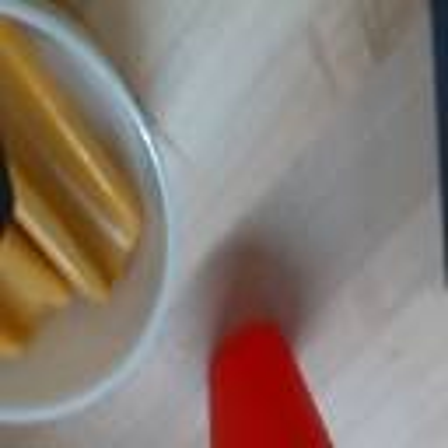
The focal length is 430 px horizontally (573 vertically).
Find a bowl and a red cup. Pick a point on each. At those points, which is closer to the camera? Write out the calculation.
Bowl: pixel (148, 211), depth ≈ 18.2 cm
Red cup: pixel (271, 393), depth ≈ 20.8 cm
Comparison: 18.2 < 20.8
Closer to the camera: bowl
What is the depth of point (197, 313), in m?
0.238
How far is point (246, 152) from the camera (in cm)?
20.7
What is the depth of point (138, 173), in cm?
18.1
